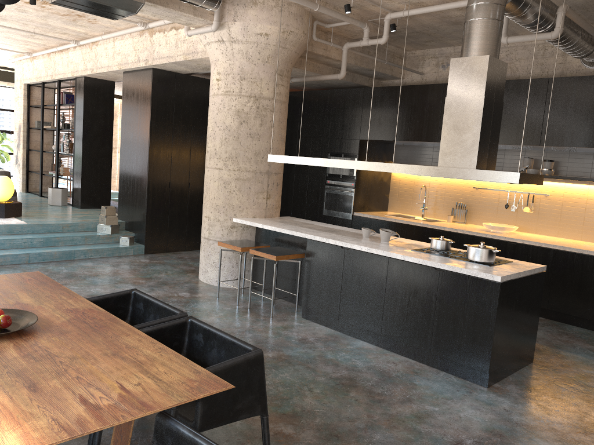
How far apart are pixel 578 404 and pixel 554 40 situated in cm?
396

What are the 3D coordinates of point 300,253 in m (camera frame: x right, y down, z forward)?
(0.04, 0.35, 5.85)

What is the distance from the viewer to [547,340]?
565cm

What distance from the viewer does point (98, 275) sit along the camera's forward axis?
22.7ft

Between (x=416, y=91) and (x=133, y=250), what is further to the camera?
(x=133, y=250)

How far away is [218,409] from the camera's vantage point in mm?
2560

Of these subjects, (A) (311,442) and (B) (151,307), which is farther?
(B) (151,307)

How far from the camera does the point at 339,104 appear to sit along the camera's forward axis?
885 centimetres

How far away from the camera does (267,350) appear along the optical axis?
15.5ft

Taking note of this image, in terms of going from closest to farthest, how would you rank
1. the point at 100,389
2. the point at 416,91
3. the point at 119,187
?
1. the point at 100,389
2. the point at 416,91
3. the point at 119,187

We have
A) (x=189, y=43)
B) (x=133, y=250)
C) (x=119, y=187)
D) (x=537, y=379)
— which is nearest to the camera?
(x=537, y=379)

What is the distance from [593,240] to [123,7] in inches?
256

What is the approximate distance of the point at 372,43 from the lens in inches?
268

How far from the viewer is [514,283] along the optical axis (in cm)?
435

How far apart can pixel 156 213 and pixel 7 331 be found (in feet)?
19.8

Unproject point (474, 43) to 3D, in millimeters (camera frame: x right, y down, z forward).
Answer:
(1576, -1596, 4574)

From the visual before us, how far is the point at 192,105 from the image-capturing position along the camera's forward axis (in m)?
8.76

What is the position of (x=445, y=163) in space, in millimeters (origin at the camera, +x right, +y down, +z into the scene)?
(1379, -551, 4766)

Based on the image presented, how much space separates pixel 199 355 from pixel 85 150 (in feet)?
26.8

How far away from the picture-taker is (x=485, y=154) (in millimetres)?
4659

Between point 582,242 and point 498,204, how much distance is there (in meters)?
1.35

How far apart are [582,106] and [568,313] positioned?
8.27ft

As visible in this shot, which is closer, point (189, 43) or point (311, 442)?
point (311, 442)
